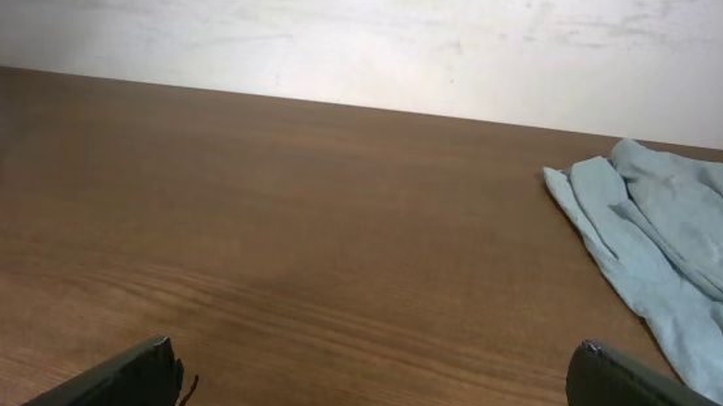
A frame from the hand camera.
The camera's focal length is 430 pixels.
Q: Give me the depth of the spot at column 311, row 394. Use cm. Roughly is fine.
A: 26 cm.
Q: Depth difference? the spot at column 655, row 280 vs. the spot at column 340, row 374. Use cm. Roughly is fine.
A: 5 cm.
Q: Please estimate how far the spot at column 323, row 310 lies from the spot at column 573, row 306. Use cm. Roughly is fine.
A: 19 cm.
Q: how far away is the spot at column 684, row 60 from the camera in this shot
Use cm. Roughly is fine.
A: 50 cm.
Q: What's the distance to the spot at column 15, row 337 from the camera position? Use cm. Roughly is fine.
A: 30 cm.
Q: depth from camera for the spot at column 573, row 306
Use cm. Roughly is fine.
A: 32 cm.
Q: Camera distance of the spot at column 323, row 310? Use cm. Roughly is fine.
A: 32 cm.
